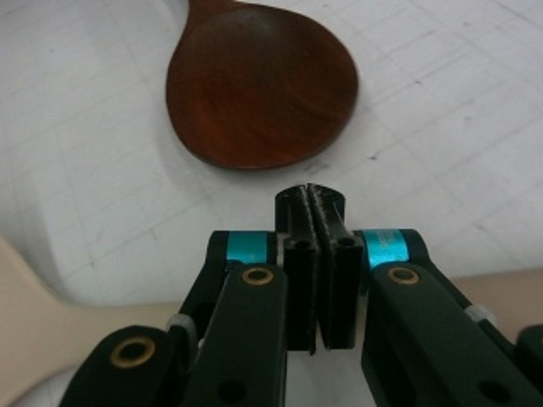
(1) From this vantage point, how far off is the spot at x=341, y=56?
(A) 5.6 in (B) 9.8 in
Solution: A
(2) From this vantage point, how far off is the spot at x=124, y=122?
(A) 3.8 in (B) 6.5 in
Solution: B
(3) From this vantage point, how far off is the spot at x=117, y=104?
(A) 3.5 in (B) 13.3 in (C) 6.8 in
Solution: C
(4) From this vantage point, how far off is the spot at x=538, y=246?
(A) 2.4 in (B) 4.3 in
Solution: B
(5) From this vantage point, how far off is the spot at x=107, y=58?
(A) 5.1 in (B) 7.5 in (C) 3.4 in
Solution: B
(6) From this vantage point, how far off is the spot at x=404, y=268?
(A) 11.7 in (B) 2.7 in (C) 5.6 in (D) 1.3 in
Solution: B
